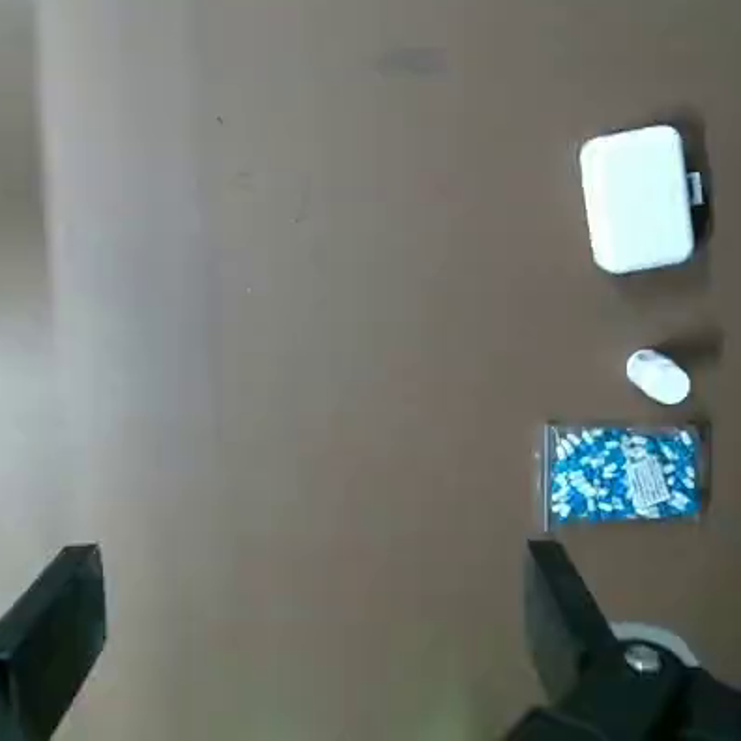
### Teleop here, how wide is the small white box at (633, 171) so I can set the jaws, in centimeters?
Roughly 7.8 cm

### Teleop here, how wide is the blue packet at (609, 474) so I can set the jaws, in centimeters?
Roughly 8.1 cm

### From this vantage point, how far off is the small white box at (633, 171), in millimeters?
Roughly 560 mm

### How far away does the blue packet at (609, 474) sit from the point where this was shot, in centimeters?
Roughly 62.2 cm

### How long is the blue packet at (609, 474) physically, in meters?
Roughly 0.136 m

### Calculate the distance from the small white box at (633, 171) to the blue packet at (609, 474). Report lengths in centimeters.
Roughly 25.8 cm

